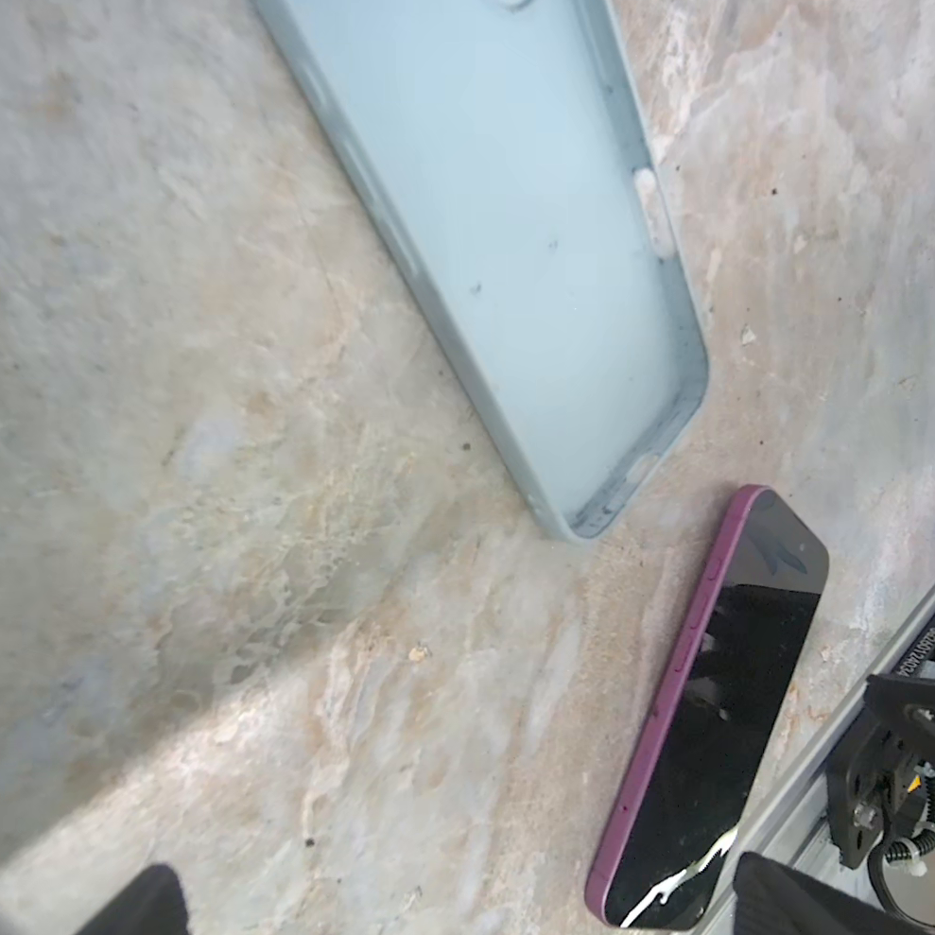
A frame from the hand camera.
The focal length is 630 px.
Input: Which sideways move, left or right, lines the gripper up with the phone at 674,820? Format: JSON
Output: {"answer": "right"}
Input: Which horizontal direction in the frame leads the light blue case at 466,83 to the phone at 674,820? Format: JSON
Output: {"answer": "right"}
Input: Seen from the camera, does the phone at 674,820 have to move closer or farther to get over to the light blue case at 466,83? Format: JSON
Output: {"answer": "closer"}
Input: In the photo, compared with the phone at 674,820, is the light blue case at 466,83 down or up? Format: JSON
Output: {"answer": "up"}
